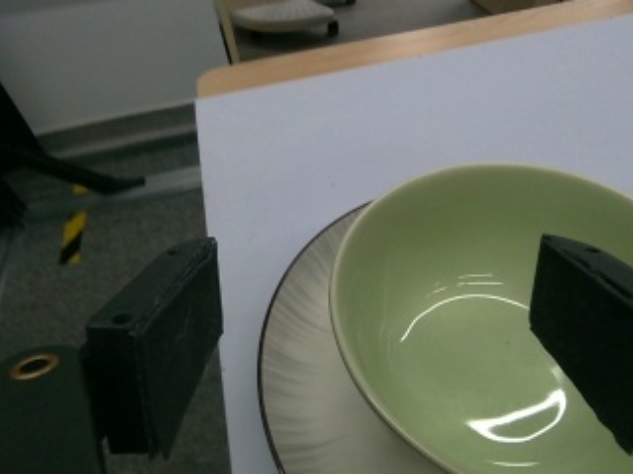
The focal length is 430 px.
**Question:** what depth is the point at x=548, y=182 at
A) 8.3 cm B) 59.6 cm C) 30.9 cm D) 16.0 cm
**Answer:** D

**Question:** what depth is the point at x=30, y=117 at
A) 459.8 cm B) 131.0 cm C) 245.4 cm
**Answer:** B

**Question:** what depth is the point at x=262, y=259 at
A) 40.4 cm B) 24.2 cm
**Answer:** B

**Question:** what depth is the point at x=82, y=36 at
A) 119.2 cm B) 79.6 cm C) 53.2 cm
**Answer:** A

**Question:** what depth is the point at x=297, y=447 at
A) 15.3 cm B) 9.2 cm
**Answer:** A

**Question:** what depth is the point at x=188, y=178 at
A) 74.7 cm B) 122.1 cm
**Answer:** B

